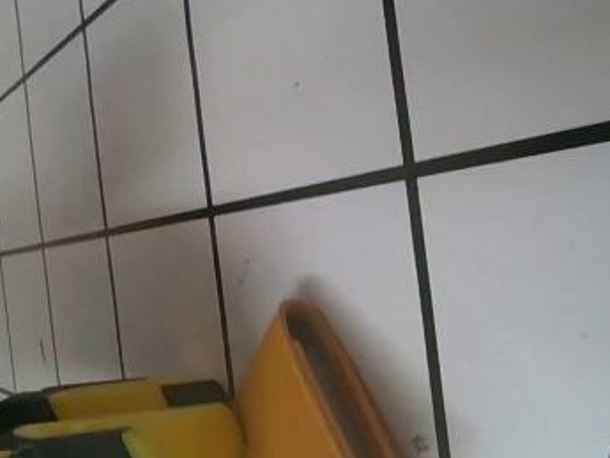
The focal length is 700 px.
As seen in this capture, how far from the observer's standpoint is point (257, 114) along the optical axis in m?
0.224

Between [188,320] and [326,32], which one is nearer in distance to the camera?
[326,32]

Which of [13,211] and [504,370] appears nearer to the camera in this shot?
[504,370]

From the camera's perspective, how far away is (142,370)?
31.2 centimetres

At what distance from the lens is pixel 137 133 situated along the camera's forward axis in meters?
0.296

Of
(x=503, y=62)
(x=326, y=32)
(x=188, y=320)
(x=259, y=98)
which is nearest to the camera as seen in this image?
(x=503, y=62)

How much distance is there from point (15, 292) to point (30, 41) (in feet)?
0.555

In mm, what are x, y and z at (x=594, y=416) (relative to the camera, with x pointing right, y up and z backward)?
(58, -38, -139)

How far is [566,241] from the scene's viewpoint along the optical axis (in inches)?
5.55

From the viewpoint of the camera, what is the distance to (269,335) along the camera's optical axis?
20.5 cm

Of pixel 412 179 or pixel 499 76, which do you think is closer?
pixel 499 76

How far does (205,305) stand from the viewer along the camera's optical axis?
26.1 centimetres

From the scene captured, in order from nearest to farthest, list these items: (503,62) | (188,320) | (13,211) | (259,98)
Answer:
1. (503,62)
2. (259,98)
3. (188,320)
4. (13,211)

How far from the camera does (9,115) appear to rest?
442mm

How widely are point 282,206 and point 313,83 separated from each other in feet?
0.131

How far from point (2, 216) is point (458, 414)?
0.395 m

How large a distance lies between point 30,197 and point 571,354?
35.7 centimetres

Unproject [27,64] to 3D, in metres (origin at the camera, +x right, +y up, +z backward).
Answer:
(-0.161, 0.096, -0.404)

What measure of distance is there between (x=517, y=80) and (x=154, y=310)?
0.643ft

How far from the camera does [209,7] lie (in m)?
0.241

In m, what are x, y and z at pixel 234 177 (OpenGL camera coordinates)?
(-0.024, 0.017, -0.238)

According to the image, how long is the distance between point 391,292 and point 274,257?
0.052 metres

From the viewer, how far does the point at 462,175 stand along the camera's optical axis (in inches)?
6.33
